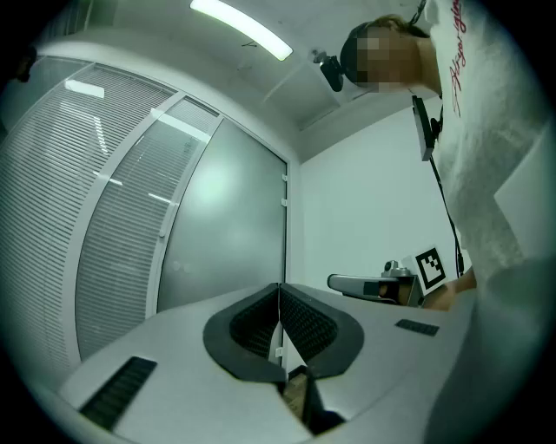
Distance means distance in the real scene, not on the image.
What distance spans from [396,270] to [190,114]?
1444mm

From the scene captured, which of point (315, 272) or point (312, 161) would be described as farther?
point (312, 161)

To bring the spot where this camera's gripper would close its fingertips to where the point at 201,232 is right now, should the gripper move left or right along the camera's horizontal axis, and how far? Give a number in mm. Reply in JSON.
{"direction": "left", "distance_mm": 447}

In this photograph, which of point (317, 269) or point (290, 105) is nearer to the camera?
point (317, 269)

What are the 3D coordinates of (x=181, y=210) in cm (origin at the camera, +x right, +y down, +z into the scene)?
(-54.1, -6.0, 63.4)

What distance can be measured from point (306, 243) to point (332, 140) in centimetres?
163.3

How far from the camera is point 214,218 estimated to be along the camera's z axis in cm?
76.2

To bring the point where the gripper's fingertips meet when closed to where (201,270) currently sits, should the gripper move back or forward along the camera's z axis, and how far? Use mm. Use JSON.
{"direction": "forward", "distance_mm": 517}

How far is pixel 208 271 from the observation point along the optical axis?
2.134ft

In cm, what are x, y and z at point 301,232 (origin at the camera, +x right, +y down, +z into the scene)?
(24.2, 12.1, 131.6)

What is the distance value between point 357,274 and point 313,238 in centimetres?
52.3

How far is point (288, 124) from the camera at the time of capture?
76.77 inches

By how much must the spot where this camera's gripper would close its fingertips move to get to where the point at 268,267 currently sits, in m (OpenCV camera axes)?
(-0.077, 0.298, 0.842)

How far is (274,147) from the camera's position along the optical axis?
4.566 feet

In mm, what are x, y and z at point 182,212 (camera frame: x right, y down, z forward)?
(-534, -45, 634)

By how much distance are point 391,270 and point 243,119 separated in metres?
1.635

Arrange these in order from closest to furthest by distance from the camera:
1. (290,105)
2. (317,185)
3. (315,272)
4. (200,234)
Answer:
1. (200,234)
2. (315,272)
3. (317,185)
4. (290,105)

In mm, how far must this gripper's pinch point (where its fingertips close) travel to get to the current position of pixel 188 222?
742

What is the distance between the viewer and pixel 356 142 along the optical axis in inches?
48.96

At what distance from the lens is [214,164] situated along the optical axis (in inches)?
33.12

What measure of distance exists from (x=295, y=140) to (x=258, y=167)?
3.928ft

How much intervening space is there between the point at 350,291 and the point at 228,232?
768 millimetres

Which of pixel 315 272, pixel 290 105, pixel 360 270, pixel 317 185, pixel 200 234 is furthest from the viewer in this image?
pixel 290 105

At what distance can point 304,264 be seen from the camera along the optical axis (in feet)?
3.990

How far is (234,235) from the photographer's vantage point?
833mm

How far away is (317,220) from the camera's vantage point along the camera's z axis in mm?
1287

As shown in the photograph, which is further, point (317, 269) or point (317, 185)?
point (317, 185)
